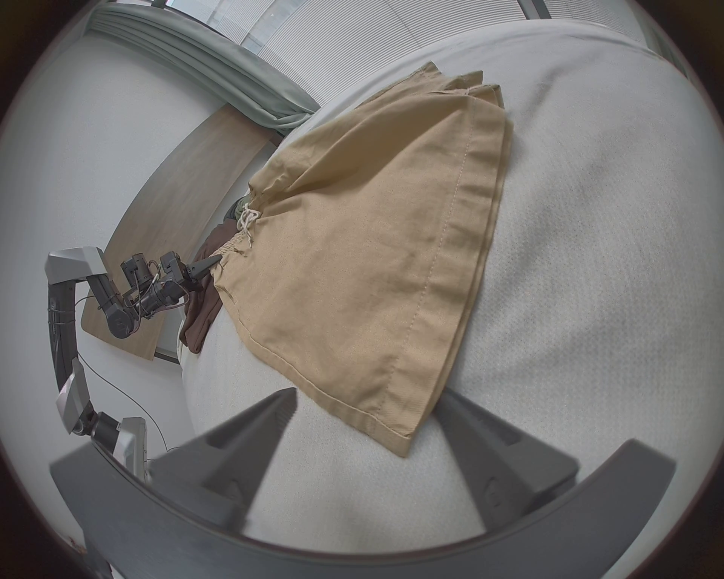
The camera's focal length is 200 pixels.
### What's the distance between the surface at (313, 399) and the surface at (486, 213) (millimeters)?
Just about 133 millimeters.

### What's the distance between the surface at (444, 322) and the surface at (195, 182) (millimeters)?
Just about 1202 millimeters.

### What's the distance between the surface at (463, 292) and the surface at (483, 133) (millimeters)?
Just about 101 millimeters.

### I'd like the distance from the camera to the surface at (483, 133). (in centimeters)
About 8.6 centimeters.

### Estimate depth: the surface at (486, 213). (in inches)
Roughly 3.0 inches.

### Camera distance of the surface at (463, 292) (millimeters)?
About 74 millimeters from the camera.

